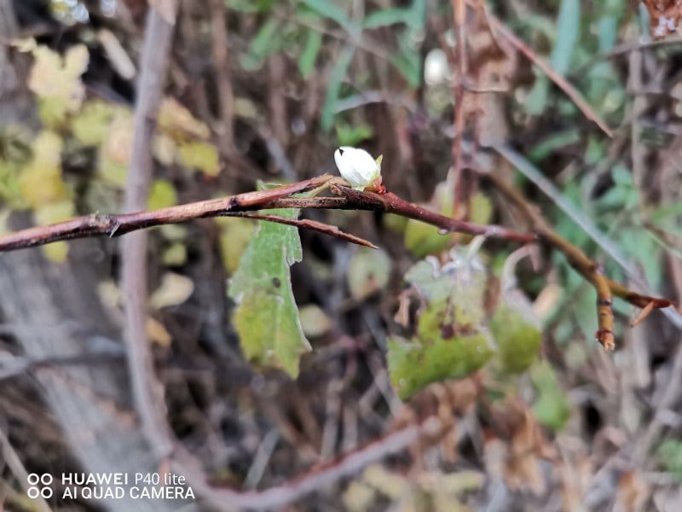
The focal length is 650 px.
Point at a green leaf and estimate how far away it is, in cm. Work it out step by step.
Pixel: (269, 296)
Endpoints: (269, 364), (271, 211)
Size in the image = √((271 - 269)² + (364 - 211)²) = 153 px
Physical size ≈ 3.3 cm
Depth = focal length · physical size / size in the image = 650 · 3.3 / 153 = 14.0 cm
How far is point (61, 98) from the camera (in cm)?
20.3
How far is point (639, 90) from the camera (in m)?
0.202
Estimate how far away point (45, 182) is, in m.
0.207
